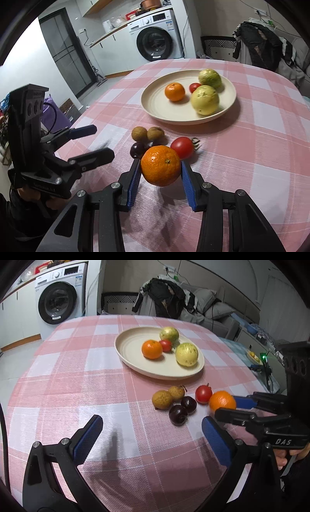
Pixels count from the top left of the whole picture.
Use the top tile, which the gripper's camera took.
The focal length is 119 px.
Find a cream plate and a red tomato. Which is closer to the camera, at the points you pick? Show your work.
Cream plate: pixel (155, 105), depth ≈ 24.9 cm
Red tomato: pixel (182, 148), depth ≈ 14.4 cm
Depths: 14.4 < 24.9
Closer: red tomato
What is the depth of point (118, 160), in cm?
18.6
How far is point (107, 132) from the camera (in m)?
0.242
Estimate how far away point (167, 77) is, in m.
0.290
